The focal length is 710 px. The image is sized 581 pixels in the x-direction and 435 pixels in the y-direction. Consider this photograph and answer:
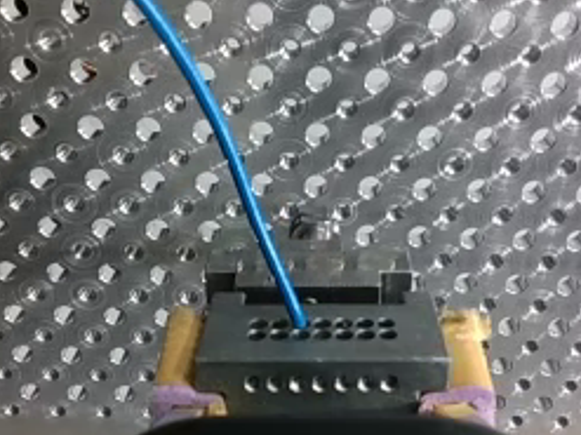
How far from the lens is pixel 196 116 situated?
0.823 feet

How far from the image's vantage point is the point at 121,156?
0.260 meters

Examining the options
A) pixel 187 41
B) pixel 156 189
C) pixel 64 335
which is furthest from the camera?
pixel 64 335

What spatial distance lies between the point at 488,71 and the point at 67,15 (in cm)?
14.2

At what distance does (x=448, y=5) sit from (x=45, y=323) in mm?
199

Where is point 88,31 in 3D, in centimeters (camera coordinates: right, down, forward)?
(-6.7, -6.2, 24.0)

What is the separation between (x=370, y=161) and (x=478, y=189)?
43 mm

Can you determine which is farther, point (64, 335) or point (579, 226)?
point (64, 335)

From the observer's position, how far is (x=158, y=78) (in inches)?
9.65

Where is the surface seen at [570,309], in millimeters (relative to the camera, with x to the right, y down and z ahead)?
(113, 37, 281)

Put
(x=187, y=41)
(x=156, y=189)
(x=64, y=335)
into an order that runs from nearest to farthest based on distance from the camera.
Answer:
(x=187, y=41) → (x=156, y=189) → (x=64, y=335)

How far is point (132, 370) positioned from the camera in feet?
0.992

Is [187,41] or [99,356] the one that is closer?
[187,41]

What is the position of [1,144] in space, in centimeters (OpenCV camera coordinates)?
(-10.4, -2.6, 25.9)

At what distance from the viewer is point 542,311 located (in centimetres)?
28.3

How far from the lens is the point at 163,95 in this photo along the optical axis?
0.248 metres

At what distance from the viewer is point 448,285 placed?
278 millimetres

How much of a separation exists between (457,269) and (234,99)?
108 millimetres

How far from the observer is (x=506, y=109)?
245mm

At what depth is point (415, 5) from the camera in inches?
9.10

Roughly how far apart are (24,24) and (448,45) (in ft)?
0.461

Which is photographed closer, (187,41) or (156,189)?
(187,41)

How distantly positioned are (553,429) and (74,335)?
21.2 cm
